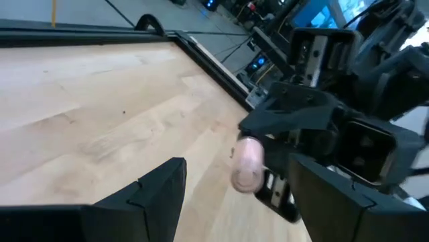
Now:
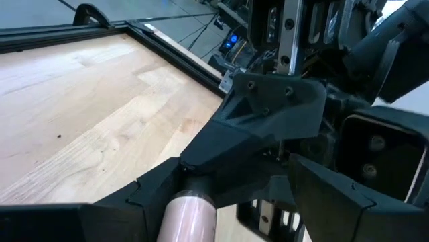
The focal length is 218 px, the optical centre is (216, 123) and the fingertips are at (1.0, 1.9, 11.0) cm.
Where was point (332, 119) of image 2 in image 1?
[337, 122]
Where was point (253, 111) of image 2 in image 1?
[283, 108]
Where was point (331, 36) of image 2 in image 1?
[343, 66]
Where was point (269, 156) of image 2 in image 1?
[288, 144]
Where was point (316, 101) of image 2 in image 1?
[327, 104]
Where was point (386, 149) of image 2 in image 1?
[372, 147]
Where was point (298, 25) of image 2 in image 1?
[322, 55]
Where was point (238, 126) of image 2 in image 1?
[273, 114]
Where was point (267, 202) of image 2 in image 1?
[280, 180]
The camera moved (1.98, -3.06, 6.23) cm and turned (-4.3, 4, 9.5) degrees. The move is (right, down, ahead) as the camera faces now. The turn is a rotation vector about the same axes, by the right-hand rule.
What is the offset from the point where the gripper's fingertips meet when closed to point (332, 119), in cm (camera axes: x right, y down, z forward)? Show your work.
In image 1: (337, 122)
Lens distortion: small
With the camera's turn undone = (337, 122) rotated by (4.3, -4, -9.5) degrees = (315, 88)
Shift in y = 88 − 119 = -31 px
Pixels from centre = 88 − 123 = -35 px
Depth = (focal length × move down − pixels from centre × move ahead) ÷ shift = (218 × (-3.06) − (-35) × 6.23) ÷ (-31) = (-667.08 − (-218.05)) ÷ (-31) = -449.03 ÷ (-31) = 14.5 cm
Right of the camera = (x − centre x) × depth ÷ focal length = (332 − 216) × 14.5 ÷ 218 = 7.7 cm
Down from the camera = (y − centre y) × depth ÷ focal length = (119 − 123) × 14.5 ÷ 218 = -0.3 cm
From the fingertips = (right, down, depth) − fingertips = (7.7, -0.3, 14.5) − (1.0, 1.9, 11.0) = (6.7, -2.2, 3.5) cm
Between the fingers? no
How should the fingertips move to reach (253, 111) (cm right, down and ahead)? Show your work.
In image 1: (283, 108)
Lens distortion: small
With the camera's turn undone = (283, 108) rotated by (4.3, -4, -9.5) degrees = (263, 82)
Shift in y = 82 − 111 = -29 px
Pixels from centre = 82 − 123 = -41 px
Depth = (focal length × move down − pixels from centre × move ahead) ÷ shift = (218 × (-3.06) − (-41) × 6.23) ÷ (-29) = (-667.08 − (-255.43)) ÷ (-29) = -411.65 ÷ (-29) = 14.2 cm
Right of the camera = (x − centre x) × depth ÷ focal length = (253 − 216) × 14.2 ÷ 218 = 2.4 cm
Down from the camera = (y − centre y) × depth ÷ focal length = (111 − 123) × 14.2 ÷ 218 = -0.8 cm
From the fingertips = (right, down, depth) − fingertips = (2.4, -0.8, 14.2) − (1.0, 1.9, 11.0) = (1.4, -2.7, 3.2) cm
Between the fingers? no
